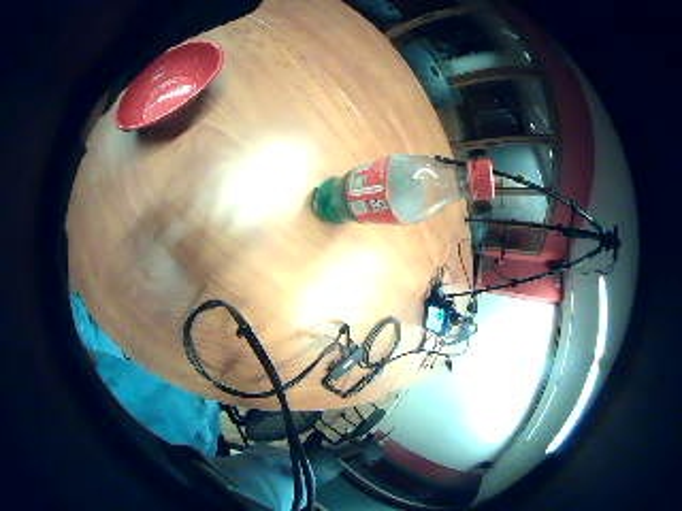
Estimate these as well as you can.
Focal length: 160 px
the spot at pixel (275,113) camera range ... 18 cm
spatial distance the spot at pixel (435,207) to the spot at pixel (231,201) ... 23 cm
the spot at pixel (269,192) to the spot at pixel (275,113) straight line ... 13 cm
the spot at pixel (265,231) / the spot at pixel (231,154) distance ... 11 cm
